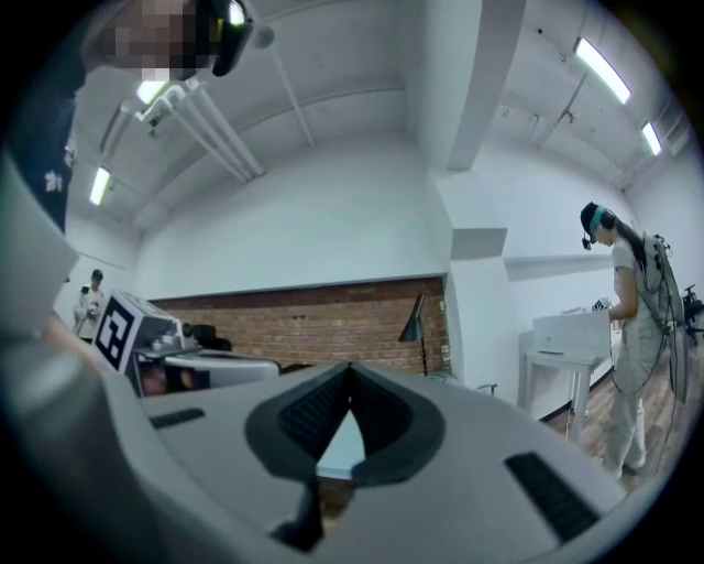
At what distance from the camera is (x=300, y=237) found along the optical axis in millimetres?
1205

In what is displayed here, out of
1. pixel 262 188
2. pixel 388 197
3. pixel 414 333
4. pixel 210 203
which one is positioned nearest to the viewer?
pixel 414 333

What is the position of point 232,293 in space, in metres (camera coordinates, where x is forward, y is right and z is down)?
(1.221, -1.033, 0.095)

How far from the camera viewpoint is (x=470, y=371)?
77.7 centimetres

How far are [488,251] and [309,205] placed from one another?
1371 millimetres

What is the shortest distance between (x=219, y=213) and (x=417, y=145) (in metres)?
2.204

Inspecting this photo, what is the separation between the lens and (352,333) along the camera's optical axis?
1121 mm

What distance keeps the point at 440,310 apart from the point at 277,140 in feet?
7.611

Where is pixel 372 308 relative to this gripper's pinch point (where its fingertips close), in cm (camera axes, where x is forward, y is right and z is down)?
(103.6, 13.2, 13.3)

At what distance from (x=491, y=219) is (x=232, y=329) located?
2.144m

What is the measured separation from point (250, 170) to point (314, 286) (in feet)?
5.161

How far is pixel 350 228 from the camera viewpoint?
116.3 cm

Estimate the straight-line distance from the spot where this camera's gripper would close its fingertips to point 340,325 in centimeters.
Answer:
107.4

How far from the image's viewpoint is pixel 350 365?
11.2cm

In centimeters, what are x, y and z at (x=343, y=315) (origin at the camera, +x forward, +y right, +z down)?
(116.0, -7.6, 23.6)

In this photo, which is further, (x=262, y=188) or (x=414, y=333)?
(x=262, y=188)

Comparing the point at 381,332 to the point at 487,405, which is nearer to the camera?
the point at 487,405

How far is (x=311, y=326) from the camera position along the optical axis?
1.171 m

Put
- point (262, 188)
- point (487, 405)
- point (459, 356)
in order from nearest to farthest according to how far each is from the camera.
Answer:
1. point (487, 405)
2. point (459, 356)
3. point (262, 188)

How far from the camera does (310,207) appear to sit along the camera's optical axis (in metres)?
1.266

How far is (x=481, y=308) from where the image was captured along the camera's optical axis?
2.797 ft

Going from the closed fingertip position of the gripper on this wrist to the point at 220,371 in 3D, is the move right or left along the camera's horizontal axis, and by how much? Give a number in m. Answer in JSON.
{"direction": "left", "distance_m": 0.105}

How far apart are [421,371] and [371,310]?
548 millimetres

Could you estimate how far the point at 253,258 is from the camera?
48.33 inches

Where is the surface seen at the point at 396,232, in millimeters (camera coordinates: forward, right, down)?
(1106, 292, -342)

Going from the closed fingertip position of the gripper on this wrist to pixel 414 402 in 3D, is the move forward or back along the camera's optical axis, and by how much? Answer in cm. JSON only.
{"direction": "back", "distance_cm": 5.0}

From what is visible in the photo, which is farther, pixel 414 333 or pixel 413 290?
pixel 413 290
